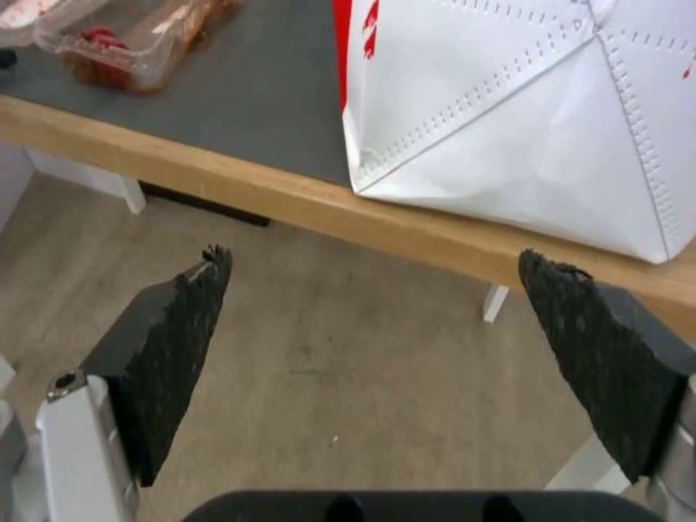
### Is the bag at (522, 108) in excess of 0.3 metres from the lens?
no

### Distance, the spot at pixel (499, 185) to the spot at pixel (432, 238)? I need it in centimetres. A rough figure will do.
5 centimetres

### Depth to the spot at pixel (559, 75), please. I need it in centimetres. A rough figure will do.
17 centimetres

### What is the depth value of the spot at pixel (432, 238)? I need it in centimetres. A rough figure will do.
23 centimetres

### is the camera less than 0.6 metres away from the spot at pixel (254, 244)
no

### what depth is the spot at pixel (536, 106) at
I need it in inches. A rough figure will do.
7 inches

